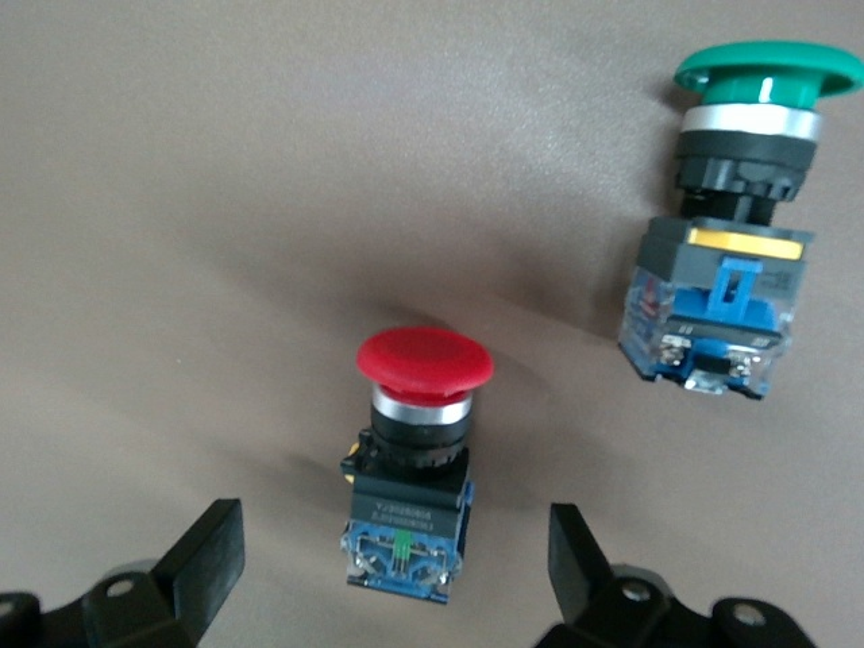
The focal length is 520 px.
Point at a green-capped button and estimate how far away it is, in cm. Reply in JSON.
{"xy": [785, 73], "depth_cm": 11.2}
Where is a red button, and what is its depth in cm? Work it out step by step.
Location: (427, 365)
Endpoints: (358, 366), (493, 366)
Size in pixels = 493 - 358 = 135 px
Real size ≈ 3.8 cm
Distance from the camera = focal length × real size / size in pixels = 520 × 3.8 / 135 = 14.6 cm
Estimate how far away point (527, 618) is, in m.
0.189
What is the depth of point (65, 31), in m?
0.162
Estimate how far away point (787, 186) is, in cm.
11.7
